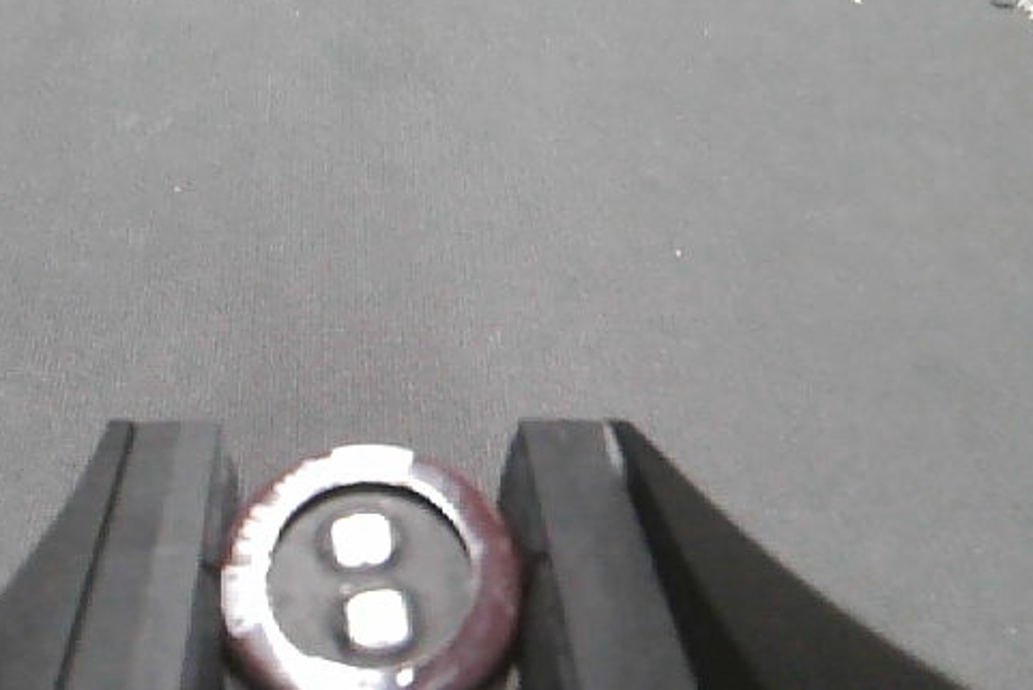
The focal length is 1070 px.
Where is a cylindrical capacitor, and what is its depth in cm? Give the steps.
Position in the image: (370, 587)
Opposite edges: (222, 602), (518, 602)
Size in the image = 518 - 222 = 296 px
Real size: about 2.5 cm
Distance from the camera = focal length * real size / size in the image = 1070 * 2.5 / 296 = 9.0 cm
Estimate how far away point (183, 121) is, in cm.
53.7
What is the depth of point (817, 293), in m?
0.484
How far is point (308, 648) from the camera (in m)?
0.088
